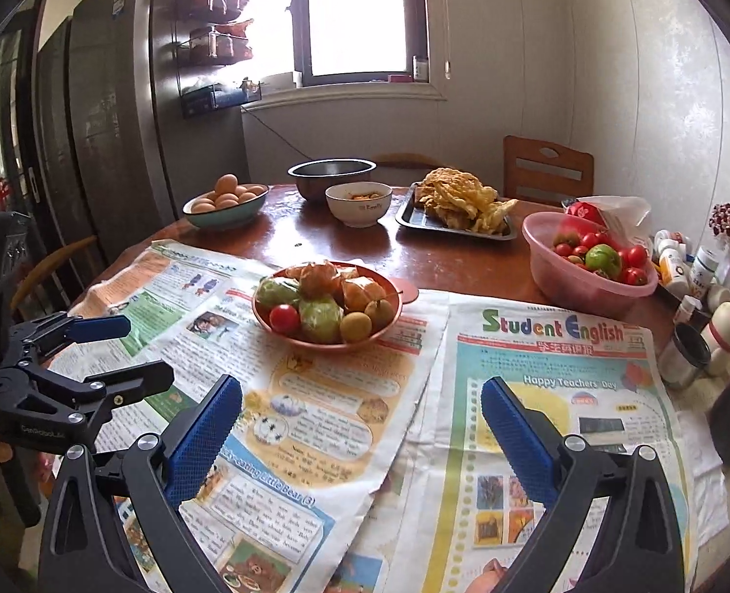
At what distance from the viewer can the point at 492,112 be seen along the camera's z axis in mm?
1026

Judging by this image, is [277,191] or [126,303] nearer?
[126,303]

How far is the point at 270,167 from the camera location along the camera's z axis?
4.155 ft

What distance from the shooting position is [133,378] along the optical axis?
11.8 centimetres

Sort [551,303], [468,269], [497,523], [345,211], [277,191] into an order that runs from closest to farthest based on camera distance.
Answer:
[497,523], [551,303], [468,269], [345,211], [277,191]

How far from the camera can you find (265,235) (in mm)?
496

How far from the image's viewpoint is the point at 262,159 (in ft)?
4.080

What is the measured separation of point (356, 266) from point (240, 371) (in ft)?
0.573

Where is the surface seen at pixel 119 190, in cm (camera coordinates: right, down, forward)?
(-85.5, -37.3, 73.4)

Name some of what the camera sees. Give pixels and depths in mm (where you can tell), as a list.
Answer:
- window (359, 24)
- orange fruit bowl (336, 348): 242 mm
- round wooden table (462, 263): 401 mm
- refrigerator (110, 121)
- newspaper (553, 399): 213 mm
- wooden chair (548, 170): 971 mm

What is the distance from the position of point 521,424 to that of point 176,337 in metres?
0.331

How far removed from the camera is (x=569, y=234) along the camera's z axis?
37.6cm

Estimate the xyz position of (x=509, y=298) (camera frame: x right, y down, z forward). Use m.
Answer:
(0.174, 0.002, 0.334)

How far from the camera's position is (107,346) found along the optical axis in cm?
26.5

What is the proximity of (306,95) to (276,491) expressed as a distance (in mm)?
1377

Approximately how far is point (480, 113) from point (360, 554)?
1.399 meters

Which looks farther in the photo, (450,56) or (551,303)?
(450,56)

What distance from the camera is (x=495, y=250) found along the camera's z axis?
43.5cm
